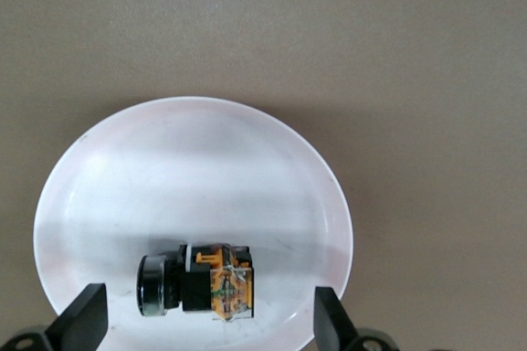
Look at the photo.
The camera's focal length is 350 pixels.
Question: Would the gripper have to move left or right to meet the orange switch near 197,290? Format: JSON
Answer: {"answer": "left"}

Question: what's the in-plane offset to the pink plate near 190,164 from the tool tip's line
(Unit: millimeters) Format: JSON Use signs: + is right and up.
Answer: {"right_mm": -16, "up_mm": 55}

